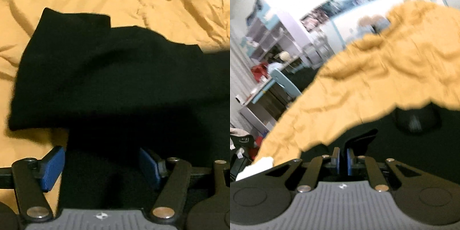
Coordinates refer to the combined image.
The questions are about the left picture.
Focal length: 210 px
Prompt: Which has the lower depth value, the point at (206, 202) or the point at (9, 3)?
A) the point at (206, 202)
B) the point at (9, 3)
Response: A

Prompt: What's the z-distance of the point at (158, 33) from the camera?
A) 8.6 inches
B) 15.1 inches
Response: B

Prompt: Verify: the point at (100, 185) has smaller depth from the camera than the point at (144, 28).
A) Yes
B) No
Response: A

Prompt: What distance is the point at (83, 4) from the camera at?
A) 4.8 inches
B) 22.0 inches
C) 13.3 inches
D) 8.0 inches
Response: C

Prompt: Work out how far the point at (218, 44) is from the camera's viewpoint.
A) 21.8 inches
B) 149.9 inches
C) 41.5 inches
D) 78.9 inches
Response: A

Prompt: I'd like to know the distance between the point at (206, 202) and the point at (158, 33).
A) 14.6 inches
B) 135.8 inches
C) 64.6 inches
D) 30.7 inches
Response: A

